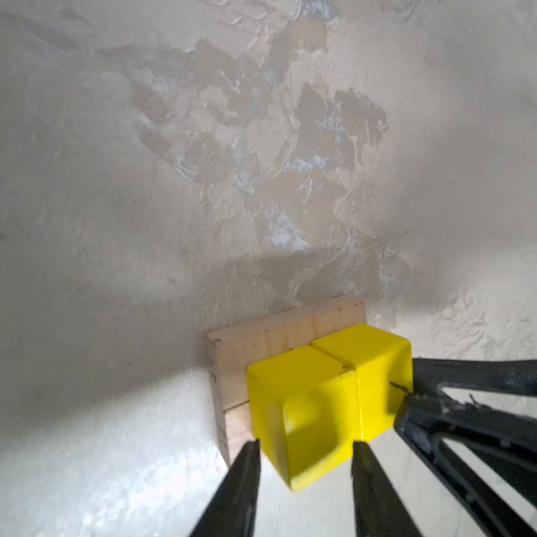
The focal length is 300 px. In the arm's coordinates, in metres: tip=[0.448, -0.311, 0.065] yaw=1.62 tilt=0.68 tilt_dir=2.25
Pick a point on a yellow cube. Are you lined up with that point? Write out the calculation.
Yellow cube: pixel (304, 407)
Where the gripper would land, going straight down: (302, 431)
Error right in the picture ~ 0.001 m
Error up in the picture ~ 0.007 m
Picture right, in the arm's axes = (cos(yaw), sin(yaw)) = (cos(1.62), sin(1.62)) = (-0.049, 0.999)
Picture up, in the arm's axes = (-sin(yaw), cos(yaw)) = (-0.999, -0.049)
Move = error right * picture right + error up * picture up = 0.001 * (-0.049, 0.999) + 0.007 * (-0.999, -0.049) = (-0.007, 0.001) m
Goal = tip + move = (0.448, -0.311) + (-0.007, 0.001) = (0.441, -0.310) m
Length of the move = sqrt((-0.007)**2 + 0.001**2) = 0.007 m
Lined up (within 0.02 m)? 0.007 < 0.02, so yes
